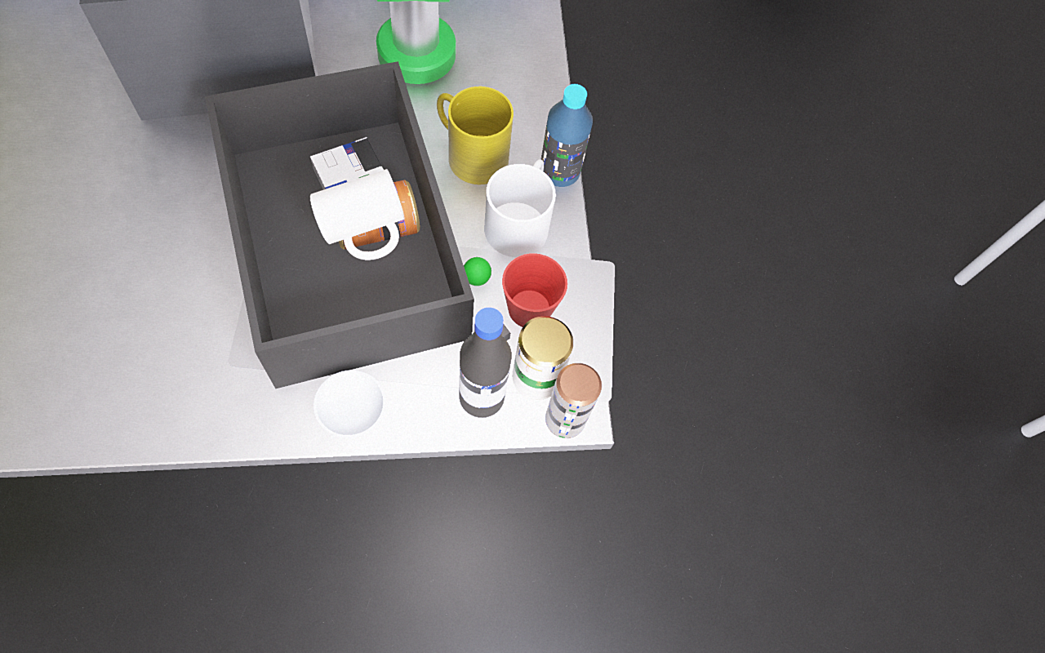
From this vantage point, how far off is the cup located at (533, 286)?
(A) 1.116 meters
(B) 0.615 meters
(A)
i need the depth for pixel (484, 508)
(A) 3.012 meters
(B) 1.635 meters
(B)
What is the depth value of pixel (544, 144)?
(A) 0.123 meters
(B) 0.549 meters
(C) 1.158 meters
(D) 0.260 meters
(C)
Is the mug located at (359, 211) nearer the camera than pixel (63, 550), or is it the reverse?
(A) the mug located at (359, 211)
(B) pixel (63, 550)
(A)
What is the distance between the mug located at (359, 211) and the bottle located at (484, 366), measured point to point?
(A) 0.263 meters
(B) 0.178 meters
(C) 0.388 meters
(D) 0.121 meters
(A)
